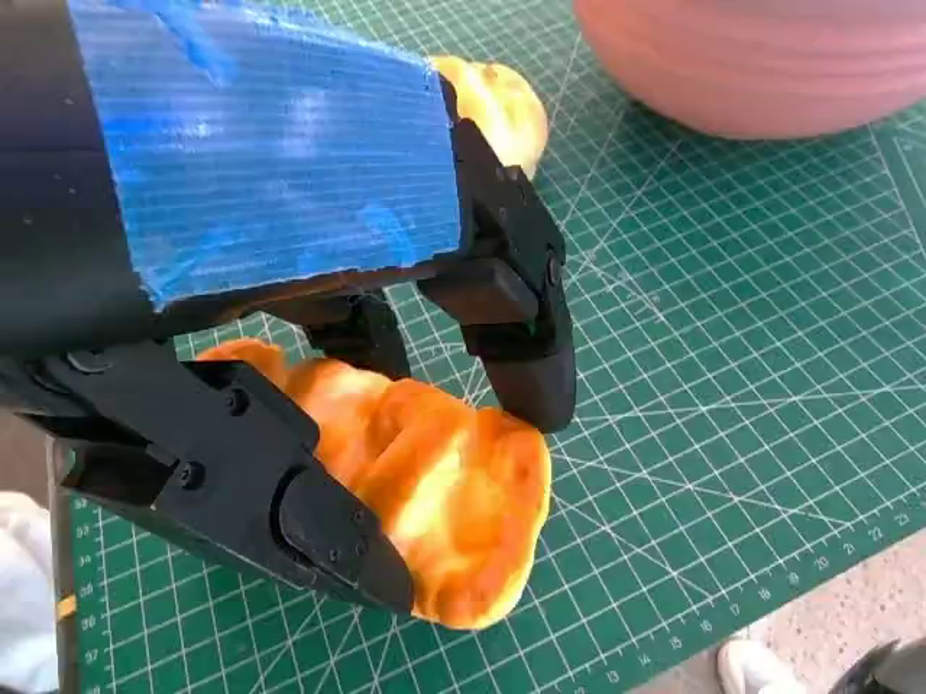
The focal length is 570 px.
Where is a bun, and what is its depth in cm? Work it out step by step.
Location: (499, 109)
Edge pixels: (457, 57), (542, 154)
Size in pixels = sqrt((542 - 457)**2 + (154 - 57)**2) = 129 px
Actual size ~ 5.2 cm
Distance = focal length * actual size / size in pixels = 570 * 5.2 / 129 = 23.0 cm
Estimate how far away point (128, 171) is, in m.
0.051
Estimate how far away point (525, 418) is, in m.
0.137
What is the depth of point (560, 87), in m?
0.288
